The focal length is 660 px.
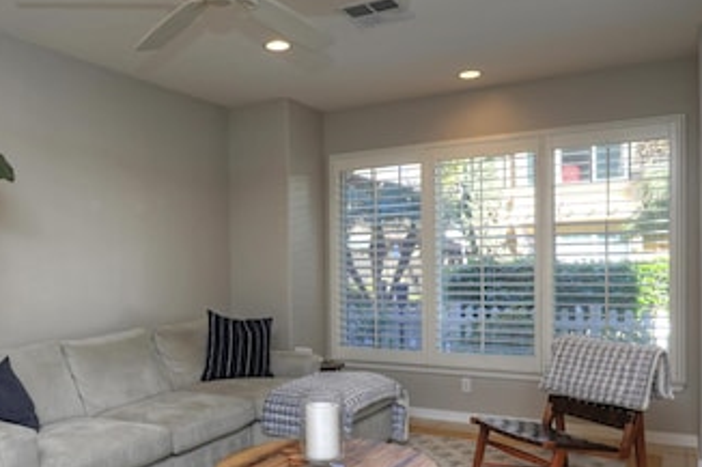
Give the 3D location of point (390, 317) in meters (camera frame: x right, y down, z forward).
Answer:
(0.32, 0.73, 5.64)

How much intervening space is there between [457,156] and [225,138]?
1.98 metres

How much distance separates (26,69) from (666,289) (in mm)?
4422

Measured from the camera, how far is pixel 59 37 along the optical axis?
3.87 meters

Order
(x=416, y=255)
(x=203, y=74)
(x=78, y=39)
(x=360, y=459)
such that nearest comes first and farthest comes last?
(x=360, y=459)
(x=78, y=39)
(x=203, y=74)
(x=416, y=255)

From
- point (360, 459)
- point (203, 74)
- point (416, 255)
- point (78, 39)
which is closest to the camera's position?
point (360, 459)

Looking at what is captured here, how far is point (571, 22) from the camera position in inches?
159

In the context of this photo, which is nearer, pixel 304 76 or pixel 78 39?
pixel 78 39

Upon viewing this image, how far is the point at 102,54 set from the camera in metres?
4.20

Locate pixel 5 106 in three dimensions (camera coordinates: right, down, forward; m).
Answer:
(-2.04, -0.74, 3.78)

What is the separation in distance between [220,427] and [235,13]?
2.33 meters

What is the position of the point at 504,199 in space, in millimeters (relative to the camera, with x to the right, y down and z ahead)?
(1171, -251, 5259)

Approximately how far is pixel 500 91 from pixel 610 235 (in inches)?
54.5

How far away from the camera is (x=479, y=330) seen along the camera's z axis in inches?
209

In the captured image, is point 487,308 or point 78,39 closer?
point 78,39

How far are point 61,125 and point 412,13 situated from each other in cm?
228

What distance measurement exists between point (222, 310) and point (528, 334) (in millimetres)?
2493

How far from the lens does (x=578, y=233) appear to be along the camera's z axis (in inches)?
196

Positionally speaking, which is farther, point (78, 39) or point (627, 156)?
point (627, 156)

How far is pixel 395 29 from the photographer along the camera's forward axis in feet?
13.0

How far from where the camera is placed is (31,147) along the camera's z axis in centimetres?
393

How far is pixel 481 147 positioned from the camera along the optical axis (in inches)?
211

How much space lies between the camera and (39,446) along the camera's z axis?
9.33ft
